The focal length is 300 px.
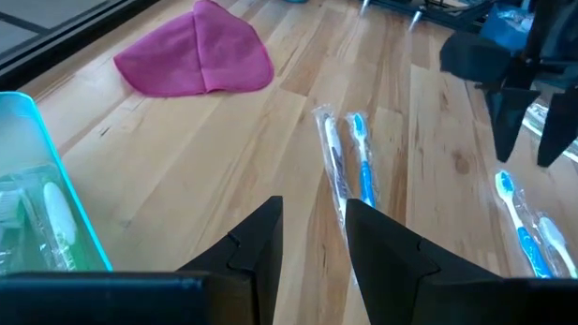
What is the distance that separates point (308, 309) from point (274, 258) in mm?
157

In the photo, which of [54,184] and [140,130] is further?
[140,130]

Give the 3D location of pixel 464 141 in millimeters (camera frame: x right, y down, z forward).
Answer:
(222, -26, 382)

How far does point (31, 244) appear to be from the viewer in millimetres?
207

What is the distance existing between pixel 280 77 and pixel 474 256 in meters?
0.295

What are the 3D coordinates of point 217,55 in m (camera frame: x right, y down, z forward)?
(-0.092, -0.139, 0.393)

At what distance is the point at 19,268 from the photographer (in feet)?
0.642

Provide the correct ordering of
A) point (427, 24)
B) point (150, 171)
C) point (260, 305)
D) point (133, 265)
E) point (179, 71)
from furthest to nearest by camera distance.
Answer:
point (427, 24) → point (179, 71) → point (150, 171) → point (133, 265) → point (260, 305)

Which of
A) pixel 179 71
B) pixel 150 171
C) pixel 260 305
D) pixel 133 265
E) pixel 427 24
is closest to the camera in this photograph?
pixel 260 305

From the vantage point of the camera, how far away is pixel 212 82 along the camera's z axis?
0.360 metres

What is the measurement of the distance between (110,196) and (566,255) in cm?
40.9

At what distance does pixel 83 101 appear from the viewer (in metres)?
0.308

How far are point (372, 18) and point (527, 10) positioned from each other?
0.258 meters

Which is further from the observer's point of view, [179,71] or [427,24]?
[427,24]

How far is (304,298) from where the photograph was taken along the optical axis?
0.223 m

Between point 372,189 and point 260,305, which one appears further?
point 372,189

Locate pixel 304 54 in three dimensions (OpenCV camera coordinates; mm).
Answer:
(23, -159, 449)

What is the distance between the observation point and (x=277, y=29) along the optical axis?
0.483 metres

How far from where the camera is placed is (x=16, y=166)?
0.787ft

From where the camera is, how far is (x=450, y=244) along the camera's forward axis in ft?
0.908

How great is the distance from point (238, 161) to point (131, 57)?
18.0 centimetres

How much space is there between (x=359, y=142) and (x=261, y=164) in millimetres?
114

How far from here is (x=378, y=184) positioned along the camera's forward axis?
30.9 cm
